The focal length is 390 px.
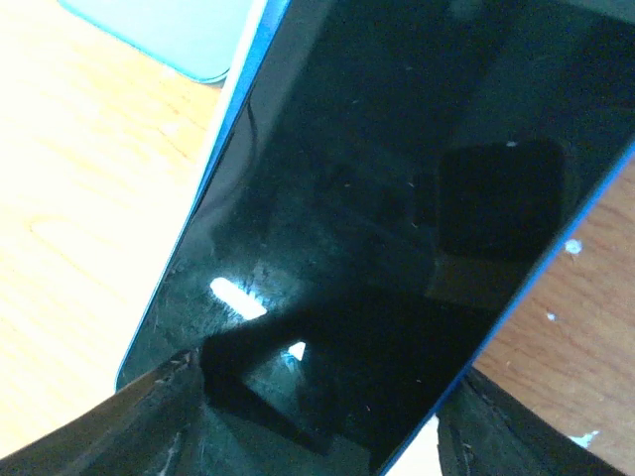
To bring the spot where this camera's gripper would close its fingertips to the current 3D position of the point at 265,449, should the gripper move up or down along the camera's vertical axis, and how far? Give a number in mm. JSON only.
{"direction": "down", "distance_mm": 22}

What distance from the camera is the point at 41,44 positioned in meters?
0.126

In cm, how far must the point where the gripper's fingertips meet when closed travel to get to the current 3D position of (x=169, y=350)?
4.1

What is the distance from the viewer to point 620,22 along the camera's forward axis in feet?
0.209

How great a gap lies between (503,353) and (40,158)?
157 mm

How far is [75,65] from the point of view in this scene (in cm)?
12.2

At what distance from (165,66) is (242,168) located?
4.8cm

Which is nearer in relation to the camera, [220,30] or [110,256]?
[220,30]

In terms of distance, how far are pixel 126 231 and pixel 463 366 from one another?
0.107 metres

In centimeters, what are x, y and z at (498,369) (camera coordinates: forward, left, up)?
(9.3, -4.4, -3.2)

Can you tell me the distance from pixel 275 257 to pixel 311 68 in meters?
0.042

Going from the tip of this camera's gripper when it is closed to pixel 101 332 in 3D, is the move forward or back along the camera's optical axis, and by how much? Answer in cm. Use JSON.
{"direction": "forward", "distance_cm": 4.1}

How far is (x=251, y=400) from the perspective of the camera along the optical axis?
0.097 meters

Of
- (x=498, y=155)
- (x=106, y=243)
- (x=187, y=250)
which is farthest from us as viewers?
(x=106, y=243)

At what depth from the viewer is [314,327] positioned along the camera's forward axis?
0.293ft

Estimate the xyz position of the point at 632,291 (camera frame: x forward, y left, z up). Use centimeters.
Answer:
(8.2, -6.7, -1.2)

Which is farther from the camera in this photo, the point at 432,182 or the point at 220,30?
the point at 220,30

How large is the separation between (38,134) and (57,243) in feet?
0.125

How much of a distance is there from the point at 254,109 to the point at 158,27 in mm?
50

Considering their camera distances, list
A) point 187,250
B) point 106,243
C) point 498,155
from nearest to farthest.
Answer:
point 498,155 → point 187,250 → point 106,243

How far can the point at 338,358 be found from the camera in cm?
8.9

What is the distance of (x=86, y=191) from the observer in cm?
12.9

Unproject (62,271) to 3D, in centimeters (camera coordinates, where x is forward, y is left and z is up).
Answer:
(13.8, 9.2, -1.3)

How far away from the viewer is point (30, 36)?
12.7 centimetres

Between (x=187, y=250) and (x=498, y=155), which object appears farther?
(x=187, y=250)

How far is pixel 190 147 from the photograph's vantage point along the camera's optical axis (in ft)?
0.370

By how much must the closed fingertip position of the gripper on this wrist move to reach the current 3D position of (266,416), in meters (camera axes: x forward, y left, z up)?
(0.001, 0.014, -0.013)
